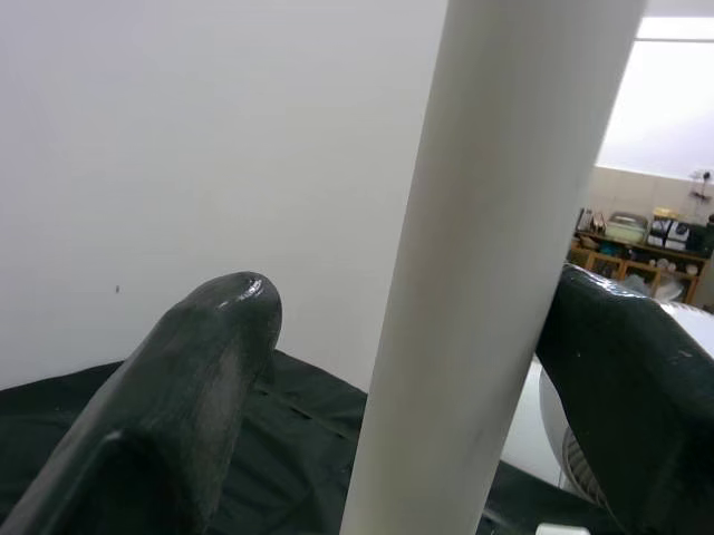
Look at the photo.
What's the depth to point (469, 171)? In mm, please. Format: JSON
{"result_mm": 71}
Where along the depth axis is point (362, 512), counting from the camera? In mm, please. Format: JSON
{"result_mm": 95}
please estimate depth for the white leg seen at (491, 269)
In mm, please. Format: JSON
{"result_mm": 73}
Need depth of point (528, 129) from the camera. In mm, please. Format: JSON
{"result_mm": 67}
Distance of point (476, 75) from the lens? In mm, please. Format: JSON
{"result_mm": 67}
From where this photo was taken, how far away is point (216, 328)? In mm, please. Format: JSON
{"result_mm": 69}
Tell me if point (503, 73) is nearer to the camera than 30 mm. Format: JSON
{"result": false}
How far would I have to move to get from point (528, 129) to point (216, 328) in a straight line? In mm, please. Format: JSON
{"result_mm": 55}
